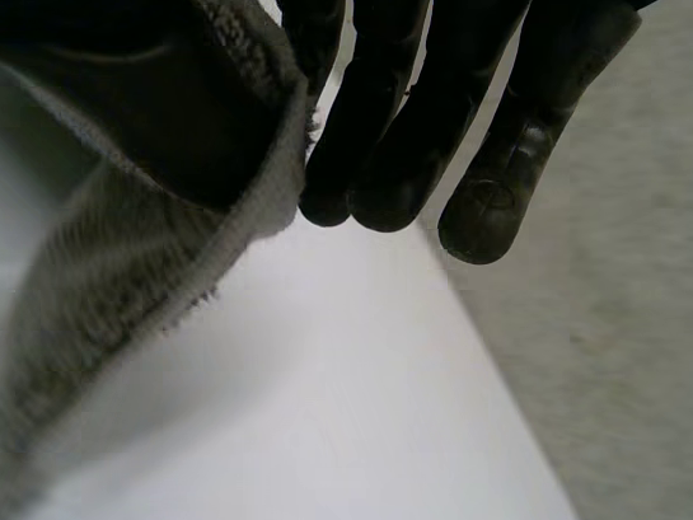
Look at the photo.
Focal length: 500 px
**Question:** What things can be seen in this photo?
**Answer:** Robot fingers, a cloth, a tabletop and the floor

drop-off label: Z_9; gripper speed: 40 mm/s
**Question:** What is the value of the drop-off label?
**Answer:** Z_9

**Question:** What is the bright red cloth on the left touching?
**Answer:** The cloth is grey, not red; it touches the robot hand

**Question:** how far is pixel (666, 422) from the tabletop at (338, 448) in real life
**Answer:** It's about 46.7cm.

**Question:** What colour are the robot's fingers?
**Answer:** The robot's fingers are black.

